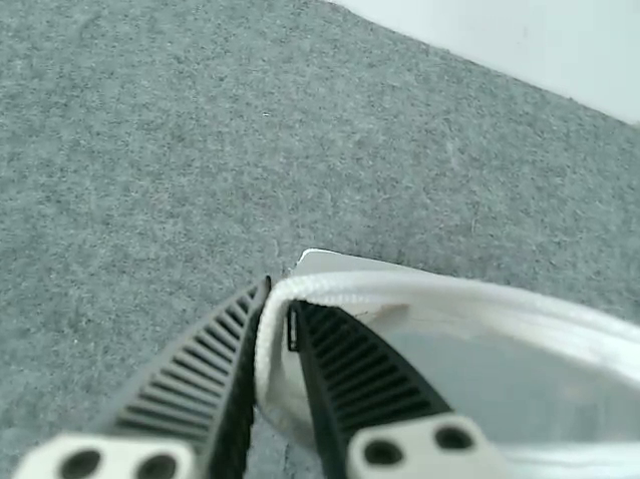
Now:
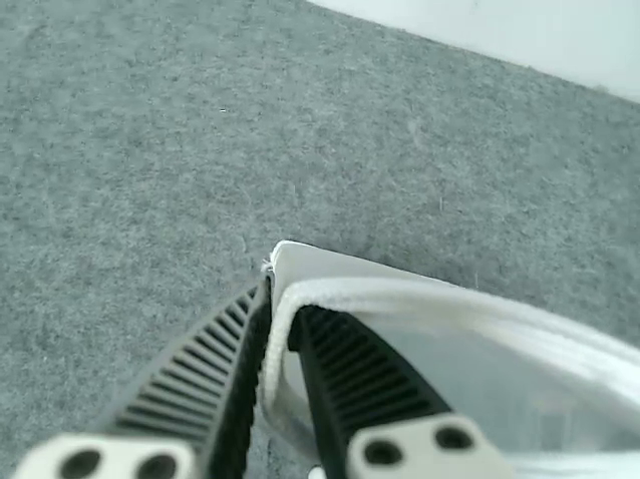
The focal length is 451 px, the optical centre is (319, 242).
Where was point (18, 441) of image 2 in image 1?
[43, 421]
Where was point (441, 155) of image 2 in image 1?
[477, 178]
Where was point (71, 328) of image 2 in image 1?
[103, 314]
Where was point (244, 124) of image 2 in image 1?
[285, 130]
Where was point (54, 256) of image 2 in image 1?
[92, 241]
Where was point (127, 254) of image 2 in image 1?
[163, 246]
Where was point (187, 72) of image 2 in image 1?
[233, 73]
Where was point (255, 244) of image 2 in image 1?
[287, 248]
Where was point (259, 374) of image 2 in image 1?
moved
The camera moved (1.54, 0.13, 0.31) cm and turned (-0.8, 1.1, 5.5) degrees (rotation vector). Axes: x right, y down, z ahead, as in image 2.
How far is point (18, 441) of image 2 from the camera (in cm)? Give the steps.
Match in image 1: (43, 421)
Lens distortion: small
Corrected for the turn = (43, 421) rotated by (0.8, -1.1, -5.5) degrees = (51, 442)
Disparity in x = 51 - 18 = 33 px
Pixels from centre = 51 - 319 = -268 px
Depth = (focal length × move right - pixels from centre × move ahead) / disparity = (451 × 1.54 - (-268) × 0.31) / 33 = (694.54 - (-83.08)) / 33 = 777.62 / 33 = 23.6 cm
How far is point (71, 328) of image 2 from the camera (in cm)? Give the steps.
Match in image 1: (103, 314)
Lens distortion: small
Corrected for the turn = (103, 314) rotated by (0.8, -1.1, -5.5) degrees = (100, 329)
Disparity in x = 100 - 71 = 29 px
Pixels from centre = 100 - 319 = -219 px
Depth = (focal length × move right - pixels from centre × move ahead) / disparity = (451 × 1.54 - (-219) × 0.31) / 29 = (694.54 - (-67.89)) / 29 = 762.43 / 29 = 26.3 cm
